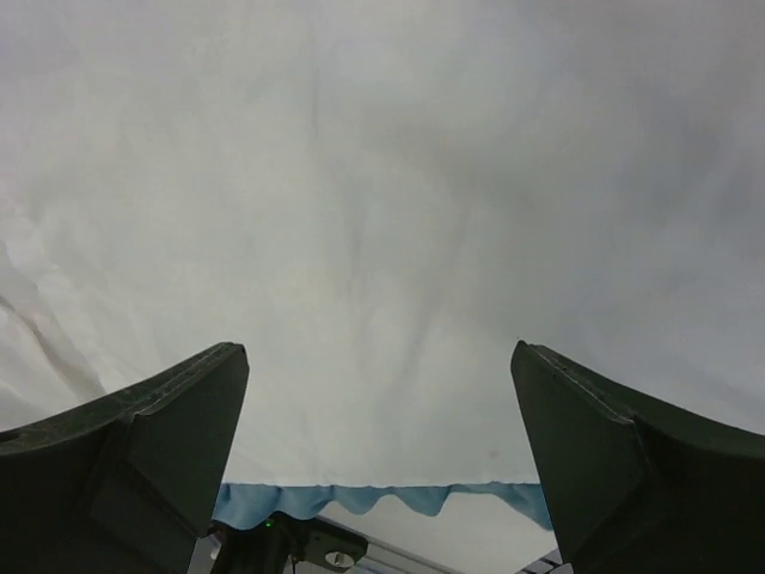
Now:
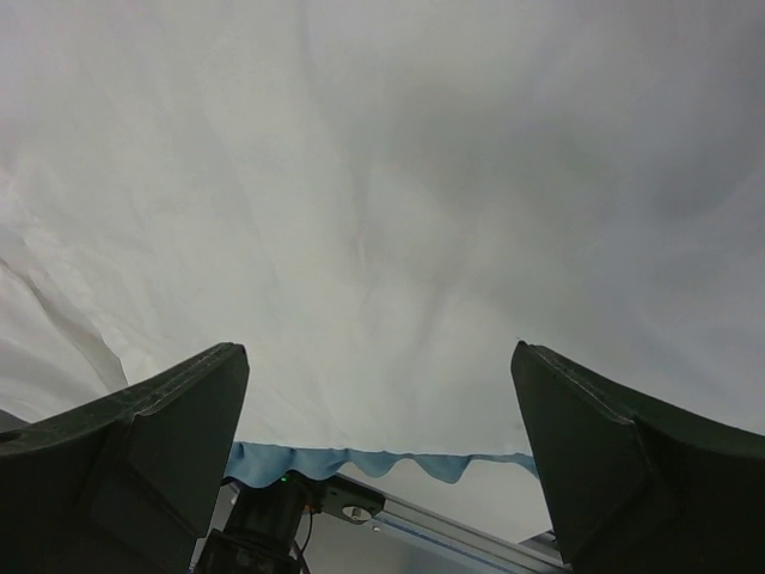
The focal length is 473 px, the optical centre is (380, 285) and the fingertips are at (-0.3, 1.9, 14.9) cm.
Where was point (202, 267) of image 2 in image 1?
[205, 306]
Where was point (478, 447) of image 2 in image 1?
[457, 477]
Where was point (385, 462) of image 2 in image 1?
[369, 497]
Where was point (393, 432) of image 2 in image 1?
[379, 464]
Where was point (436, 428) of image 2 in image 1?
[418, 460]
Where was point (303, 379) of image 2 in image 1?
[293, 414]
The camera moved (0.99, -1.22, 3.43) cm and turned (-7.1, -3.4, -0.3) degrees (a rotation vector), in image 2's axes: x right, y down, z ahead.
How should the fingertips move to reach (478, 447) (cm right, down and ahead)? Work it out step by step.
Match in image 1: (457, 477)
Lens distortion: small
With the camera's turn undone = (457, 477) rotated by (7.1, 3.4, 0.3) degrees = (482, 414)
Disparity in y = 414 - 447 = -33 px
Pixels from centre = 414 - 285 = 129 px
Depth = (focal length * move down - pixels from centre * move ahead) / disparity = (473 * (-1.22) - 129 * 3.43) / (-33) = (-577.06 - 442.47) / (-33) = -1019.53 / (-33) = 30.9 cm
Right of the camera: about 6.5 cm
Down from the camera: about 10.7 cm
From the fingertips = (right, down, depth) - fingertips = (6.5, 10.7, 30.9) - (-0.3, 1.9, 14.9) = (6.8, 8.8, 16.0) cm
Between the fingers? no
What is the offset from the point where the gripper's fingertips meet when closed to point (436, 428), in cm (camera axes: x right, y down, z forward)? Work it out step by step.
Match in image 1: (418, 460)
Lens distortion: small
With the camera's turn undone = (418, 460) rotated by (7.1, 3.4, 0.3) degrees = (444, 397)
Disparity in y = 397 - 428 = -31 px
Pixels from centre = 397 - 285 = 112 px
Depth = (focal length * move down - pixels from centre * move ahead) / disparity = (473 * (-1.22) - 112 * 3.43) / (-31) = (-577.06 - 384.16) / (-31) = -961.22 / (-31) = 31.0 cm
Right of the camera = (x - centre x) * depth / focal length = (436 - 380) * 31.0 / 473 = 3.7 cm
Down from the camera = (y - centre y) * depth / focal length = (428 - 285) * 31.0 / 473 = 9.4 cm
From the fingertips = (right, down, depth) - fingertips = (3.7, 9.4, 31.0) - (-0.3, 1.9, 14.9) = (4.0, 7.5, 16.1) cm
Between the fingers? no
